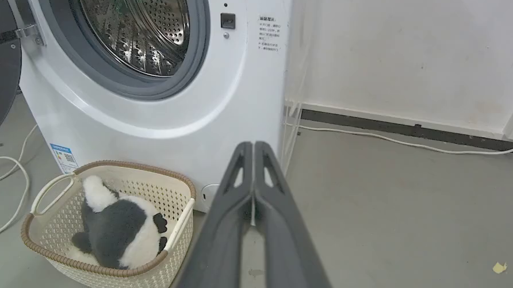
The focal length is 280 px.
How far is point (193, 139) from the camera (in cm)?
55.6
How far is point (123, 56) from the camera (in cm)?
59.9
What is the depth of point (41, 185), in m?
0.808
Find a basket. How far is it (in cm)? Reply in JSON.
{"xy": [157, 184], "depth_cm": 64.6}
